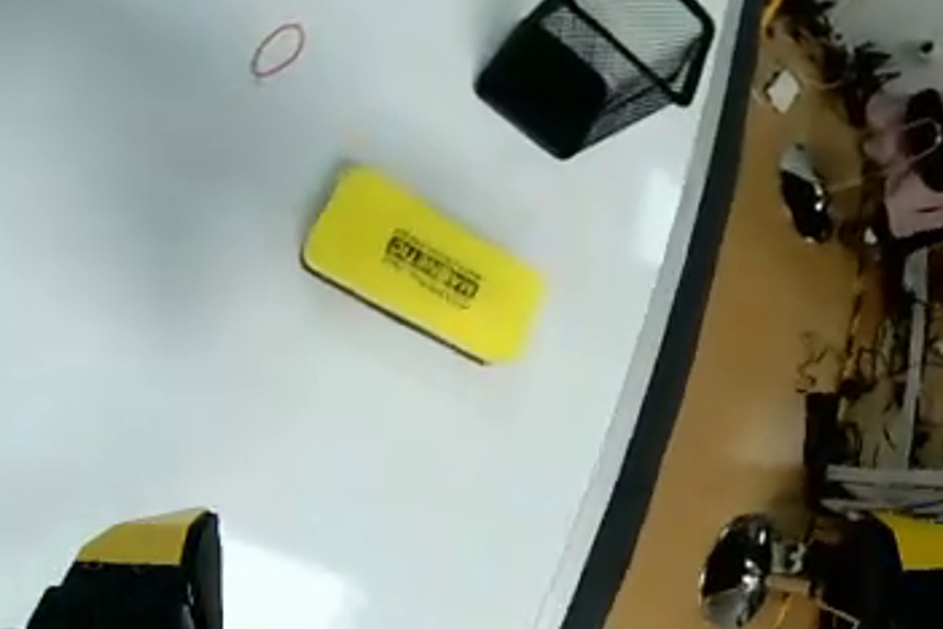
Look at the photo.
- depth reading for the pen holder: 9 inches
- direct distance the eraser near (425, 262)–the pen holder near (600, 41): 5 inches
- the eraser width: 2 inches
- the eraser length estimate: 4 inches
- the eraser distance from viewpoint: 10 inches
